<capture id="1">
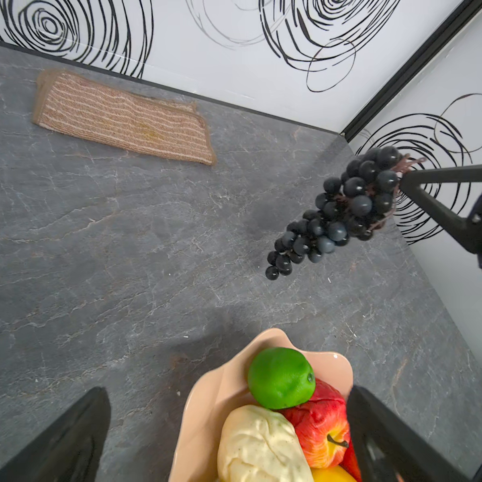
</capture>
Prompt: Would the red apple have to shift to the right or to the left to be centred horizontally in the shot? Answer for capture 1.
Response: left

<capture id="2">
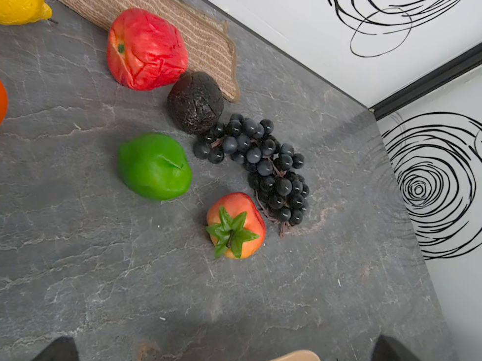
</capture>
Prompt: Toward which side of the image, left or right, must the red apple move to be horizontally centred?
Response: right

